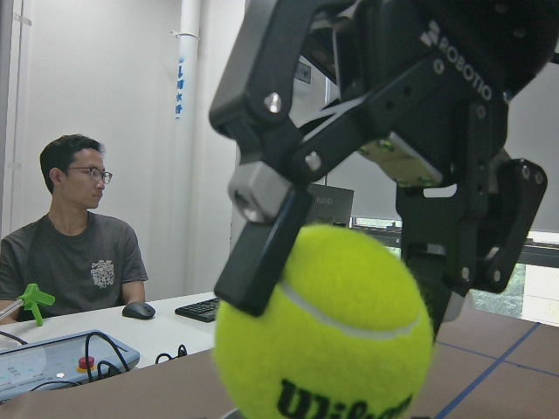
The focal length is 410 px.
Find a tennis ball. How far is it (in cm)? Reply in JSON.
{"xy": [338, 348], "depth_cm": 10.5}
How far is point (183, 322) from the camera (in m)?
1.222
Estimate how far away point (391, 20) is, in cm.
12.7
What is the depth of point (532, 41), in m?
0.146
